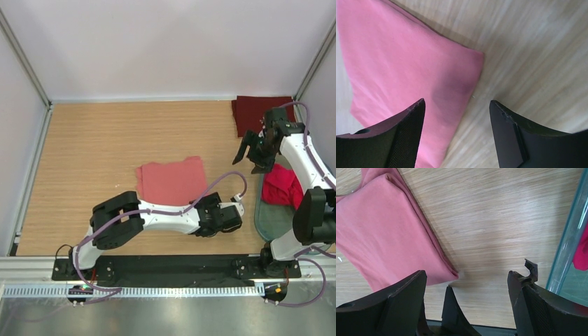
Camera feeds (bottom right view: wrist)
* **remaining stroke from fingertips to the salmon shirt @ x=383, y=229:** 14.0 cm.
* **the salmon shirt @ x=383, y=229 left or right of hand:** Left.
